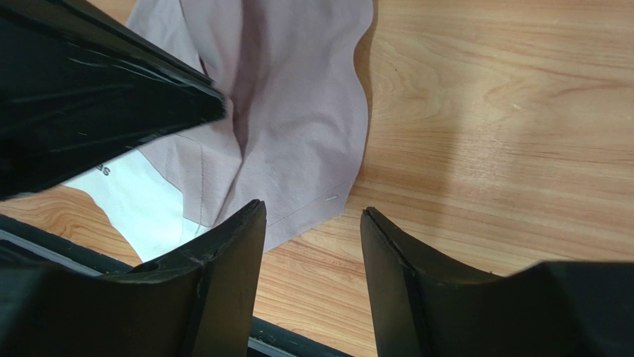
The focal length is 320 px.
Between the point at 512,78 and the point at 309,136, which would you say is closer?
the point at 512,78

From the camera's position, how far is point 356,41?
17.1 centimetres

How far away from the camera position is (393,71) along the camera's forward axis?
0.552 feet

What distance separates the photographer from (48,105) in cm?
9.7

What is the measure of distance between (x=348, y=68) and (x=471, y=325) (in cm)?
15.1

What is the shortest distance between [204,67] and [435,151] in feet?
0.498

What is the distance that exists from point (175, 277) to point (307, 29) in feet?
0.510

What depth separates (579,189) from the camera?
0.492 feet

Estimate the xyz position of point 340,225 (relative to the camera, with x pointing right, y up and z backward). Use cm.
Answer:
(1.7, -3.0, -19.6)

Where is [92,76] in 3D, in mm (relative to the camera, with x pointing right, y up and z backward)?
(-69, 32, -99)

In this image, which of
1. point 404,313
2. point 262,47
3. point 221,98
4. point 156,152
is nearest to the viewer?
point 404,313

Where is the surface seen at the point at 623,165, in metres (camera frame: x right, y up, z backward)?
(0.140, 0.005, -0.143)

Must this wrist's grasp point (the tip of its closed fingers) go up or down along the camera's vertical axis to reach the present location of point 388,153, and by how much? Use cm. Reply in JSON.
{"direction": "up", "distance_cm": 3.0}

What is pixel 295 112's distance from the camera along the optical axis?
0.192 meters

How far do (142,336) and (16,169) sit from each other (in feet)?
0.287

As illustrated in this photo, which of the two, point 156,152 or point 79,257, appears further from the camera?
point 79,257

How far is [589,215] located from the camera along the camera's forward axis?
0.151 meters

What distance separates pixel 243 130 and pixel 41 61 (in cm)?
12.0

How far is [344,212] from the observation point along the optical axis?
0.193m

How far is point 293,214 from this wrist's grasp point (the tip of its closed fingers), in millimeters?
58

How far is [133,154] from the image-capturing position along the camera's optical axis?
0.792 ft

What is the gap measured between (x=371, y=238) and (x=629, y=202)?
0.412ft

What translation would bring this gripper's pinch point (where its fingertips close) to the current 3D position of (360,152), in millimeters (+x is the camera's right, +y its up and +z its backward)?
(28, 31, -33)

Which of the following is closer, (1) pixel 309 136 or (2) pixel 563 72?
(2) pixel 563 72

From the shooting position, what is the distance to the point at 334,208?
19.5 centimetres

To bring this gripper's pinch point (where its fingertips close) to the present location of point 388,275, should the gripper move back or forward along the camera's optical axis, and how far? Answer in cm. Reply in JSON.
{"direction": "back", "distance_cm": 5.7}

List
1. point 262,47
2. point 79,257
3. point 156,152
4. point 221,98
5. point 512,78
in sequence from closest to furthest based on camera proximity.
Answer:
1. point 221,98
2. point 512,78
3. point 262,47
4. point 156,152
5. point 79,257
